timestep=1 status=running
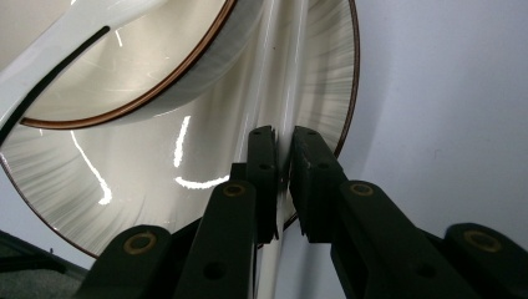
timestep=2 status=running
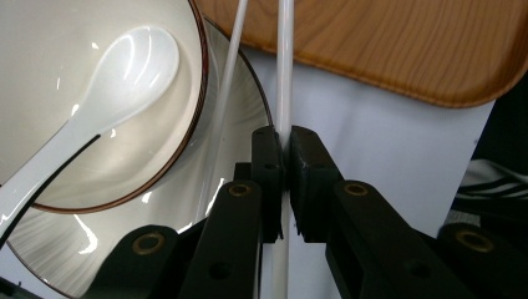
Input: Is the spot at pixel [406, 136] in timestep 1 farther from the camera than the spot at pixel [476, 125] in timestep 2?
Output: Nope
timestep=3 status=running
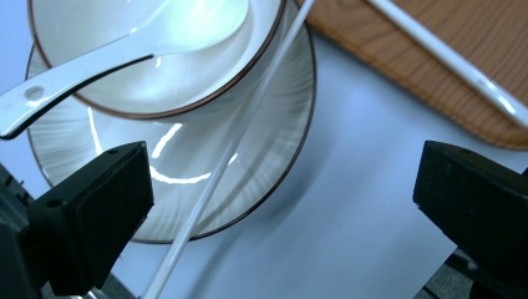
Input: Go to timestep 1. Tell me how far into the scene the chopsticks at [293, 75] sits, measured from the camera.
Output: Approximately 0.11 m
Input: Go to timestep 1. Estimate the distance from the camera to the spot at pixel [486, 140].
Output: Approximately 0.12 m
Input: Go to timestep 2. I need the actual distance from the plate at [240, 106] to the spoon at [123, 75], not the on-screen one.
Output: Approximately 0.07 m
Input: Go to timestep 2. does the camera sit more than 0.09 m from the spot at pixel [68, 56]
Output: Yep
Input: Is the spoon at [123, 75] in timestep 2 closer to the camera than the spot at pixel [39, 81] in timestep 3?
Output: Nope
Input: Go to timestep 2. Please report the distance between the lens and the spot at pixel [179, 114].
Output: Approximately 0.16 m
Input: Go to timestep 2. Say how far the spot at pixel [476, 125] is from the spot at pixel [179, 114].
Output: Approximately 0.17 m
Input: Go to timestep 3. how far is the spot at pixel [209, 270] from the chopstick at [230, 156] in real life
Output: Approximately 0.08 m
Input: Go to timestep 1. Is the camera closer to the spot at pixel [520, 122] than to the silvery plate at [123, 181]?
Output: Yep
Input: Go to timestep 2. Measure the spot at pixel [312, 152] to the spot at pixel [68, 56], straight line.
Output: Approximately 0.15 m
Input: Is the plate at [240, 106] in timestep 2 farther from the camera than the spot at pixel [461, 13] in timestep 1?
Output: Yep
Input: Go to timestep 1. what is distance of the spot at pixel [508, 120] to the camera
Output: Approximately 0.11 m
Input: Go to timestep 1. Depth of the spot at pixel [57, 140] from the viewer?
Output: Approximately 0.15 m
